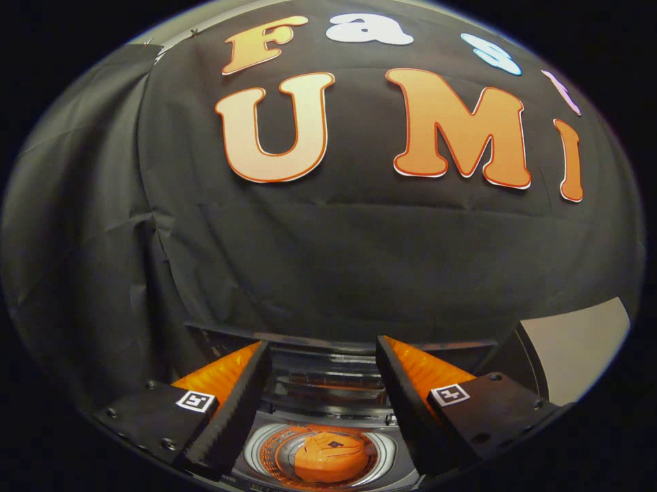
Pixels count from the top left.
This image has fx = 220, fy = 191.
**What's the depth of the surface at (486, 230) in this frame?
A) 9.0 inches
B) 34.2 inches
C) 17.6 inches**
C)

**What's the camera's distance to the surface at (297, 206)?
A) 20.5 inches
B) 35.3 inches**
A)

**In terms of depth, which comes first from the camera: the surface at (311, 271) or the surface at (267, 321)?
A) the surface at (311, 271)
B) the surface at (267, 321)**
A)

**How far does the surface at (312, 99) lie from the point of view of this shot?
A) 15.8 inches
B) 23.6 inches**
A)

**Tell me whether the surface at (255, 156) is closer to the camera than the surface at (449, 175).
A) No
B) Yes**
A)

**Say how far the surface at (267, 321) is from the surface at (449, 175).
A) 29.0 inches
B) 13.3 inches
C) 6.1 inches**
A)

